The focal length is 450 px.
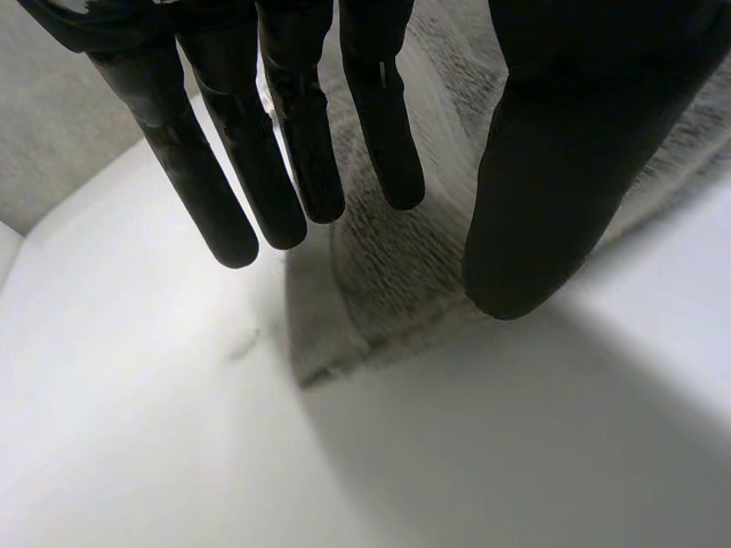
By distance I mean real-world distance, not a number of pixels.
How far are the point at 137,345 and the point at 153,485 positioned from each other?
0.099 metres

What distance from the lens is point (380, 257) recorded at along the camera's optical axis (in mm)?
185

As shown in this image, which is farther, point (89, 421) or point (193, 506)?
point (89, 421)

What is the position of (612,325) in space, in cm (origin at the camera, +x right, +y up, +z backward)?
(6.9, -1.4, -12.6)

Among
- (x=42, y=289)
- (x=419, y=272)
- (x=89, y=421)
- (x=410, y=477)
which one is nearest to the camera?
(x=410, y=477)

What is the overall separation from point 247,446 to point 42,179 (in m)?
0.650

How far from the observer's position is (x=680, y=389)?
0.109 metres

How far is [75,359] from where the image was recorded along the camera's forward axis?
27.6 centimetres

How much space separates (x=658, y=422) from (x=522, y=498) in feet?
0.122

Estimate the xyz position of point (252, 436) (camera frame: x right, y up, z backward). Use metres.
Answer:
(-0.041, -0.057, -0.160)

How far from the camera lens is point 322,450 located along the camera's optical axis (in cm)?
14.2

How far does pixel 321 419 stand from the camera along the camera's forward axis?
0.150 m

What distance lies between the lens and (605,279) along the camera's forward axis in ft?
0.444

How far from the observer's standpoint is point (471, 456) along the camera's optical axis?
0.120 m

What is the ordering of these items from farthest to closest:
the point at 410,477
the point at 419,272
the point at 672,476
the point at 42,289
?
the point at 42,289 → the point at 419,272 → the point at 410,477 → the point at 672,476

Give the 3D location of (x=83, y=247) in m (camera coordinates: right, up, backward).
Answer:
(-0.271, 0.029, -0.427)

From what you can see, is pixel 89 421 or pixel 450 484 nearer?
pixel 450 484

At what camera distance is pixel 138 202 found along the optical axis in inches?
16.84

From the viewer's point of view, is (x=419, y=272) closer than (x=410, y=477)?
No

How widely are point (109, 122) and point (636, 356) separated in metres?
0.706

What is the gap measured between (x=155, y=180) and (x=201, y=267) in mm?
229

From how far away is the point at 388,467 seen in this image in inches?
5.05
